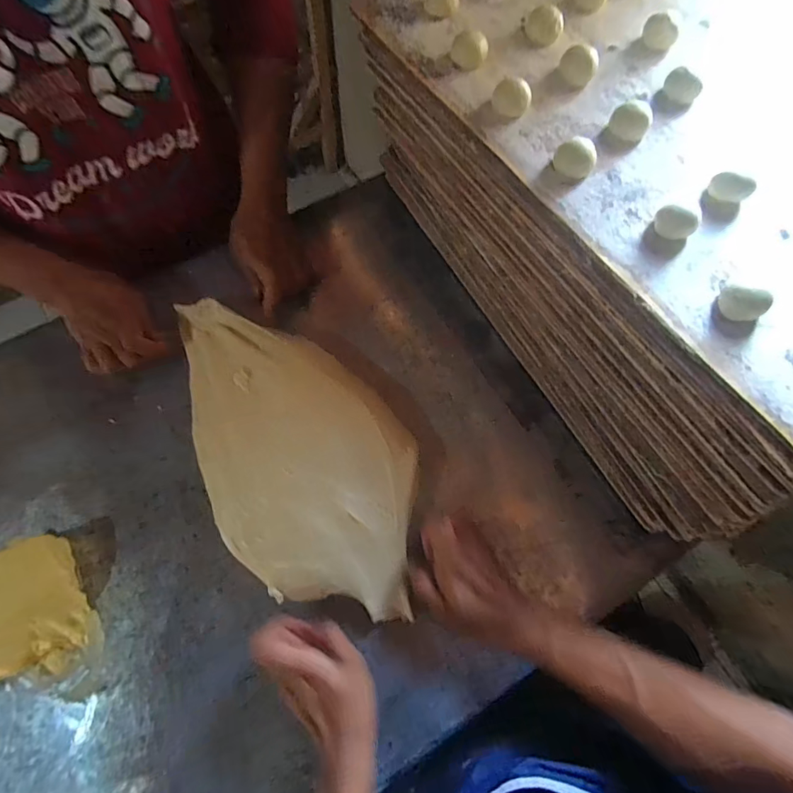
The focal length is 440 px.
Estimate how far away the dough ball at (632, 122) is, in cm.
40.2
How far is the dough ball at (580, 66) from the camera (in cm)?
41.9
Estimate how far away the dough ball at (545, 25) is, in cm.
43.5
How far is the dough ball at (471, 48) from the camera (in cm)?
43.1
